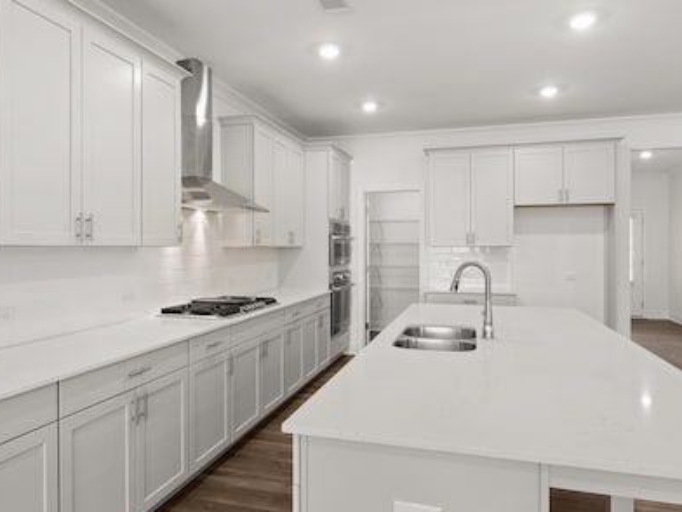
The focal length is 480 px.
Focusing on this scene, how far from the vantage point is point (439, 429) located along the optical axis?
1.23 metres

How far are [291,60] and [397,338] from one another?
7.37ft

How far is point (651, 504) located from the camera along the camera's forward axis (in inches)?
103

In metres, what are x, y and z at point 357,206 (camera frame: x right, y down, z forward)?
(0.20, -0.60, 5.92)

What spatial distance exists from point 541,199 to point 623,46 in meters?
1.90

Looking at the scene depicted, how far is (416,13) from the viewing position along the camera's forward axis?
283cm

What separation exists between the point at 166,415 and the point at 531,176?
4213 mm

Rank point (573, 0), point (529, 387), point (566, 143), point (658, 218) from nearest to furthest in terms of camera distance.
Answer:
point (529, 387)
point (573, 0)
point (566, 143)
point (658, 218)

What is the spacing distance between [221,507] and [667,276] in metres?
8.86

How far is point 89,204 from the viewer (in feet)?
7.54

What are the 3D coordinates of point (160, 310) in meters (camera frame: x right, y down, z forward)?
(-1.21, 0.37, 3.24)

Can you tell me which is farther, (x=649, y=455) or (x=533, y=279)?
(x=533, y=279)

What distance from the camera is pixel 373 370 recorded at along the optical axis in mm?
1785

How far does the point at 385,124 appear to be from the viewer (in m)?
5.44

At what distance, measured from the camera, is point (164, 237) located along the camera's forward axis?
9.30 ft

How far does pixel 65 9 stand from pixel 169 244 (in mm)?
1280

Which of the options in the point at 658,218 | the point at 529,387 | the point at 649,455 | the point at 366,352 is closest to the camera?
the point at 649,455

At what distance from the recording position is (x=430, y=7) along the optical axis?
2.77 metres

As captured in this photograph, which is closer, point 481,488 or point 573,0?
point 481,488

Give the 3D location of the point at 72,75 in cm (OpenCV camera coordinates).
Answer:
(-121, -81, 218)

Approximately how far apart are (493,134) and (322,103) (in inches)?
82.3

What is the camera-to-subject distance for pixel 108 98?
2401 millimetres

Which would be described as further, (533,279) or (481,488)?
(533,279)
